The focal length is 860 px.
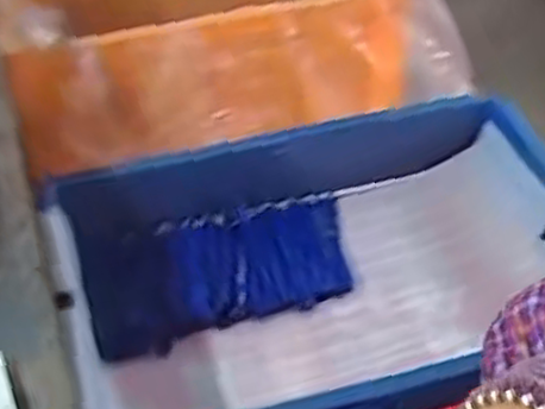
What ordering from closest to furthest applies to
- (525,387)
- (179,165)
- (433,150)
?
(525,387)
(179,165)
(433,150)

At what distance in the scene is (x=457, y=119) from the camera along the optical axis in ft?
2.569

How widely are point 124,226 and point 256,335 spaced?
14.9 centimetres

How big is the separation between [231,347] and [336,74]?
46.3 cm

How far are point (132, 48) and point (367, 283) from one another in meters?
0.353

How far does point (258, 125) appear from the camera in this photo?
1037mm

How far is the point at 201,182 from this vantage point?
73.5 cm

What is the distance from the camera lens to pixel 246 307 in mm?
682

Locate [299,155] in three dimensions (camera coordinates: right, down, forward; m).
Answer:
(0.024, -0.043, 0.761)

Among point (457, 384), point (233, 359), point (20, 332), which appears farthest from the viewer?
point (233, 359)

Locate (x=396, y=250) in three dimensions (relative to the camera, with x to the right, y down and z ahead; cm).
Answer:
(10.9, 4.0, 74.5)

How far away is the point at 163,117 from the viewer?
3.166ft

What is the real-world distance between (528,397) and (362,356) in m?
0.359

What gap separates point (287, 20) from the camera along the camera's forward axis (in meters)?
0.943

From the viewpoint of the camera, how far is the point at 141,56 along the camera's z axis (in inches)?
35.17

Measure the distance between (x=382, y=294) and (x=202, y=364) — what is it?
167 millimetres

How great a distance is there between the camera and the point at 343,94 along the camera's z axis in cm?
105.2

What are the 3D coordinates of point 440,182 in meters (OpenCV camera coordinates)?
(0.156, -0.020, 0.794)

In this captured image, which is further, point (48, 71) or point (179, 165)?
point (48, 71)

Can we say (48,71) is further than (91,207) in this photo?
Yes

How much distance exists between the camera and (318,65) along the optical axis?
100.6cm

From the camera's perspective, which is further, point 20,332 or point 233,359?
point 233,359

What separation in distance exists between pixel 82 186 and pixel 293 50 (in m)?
0.363
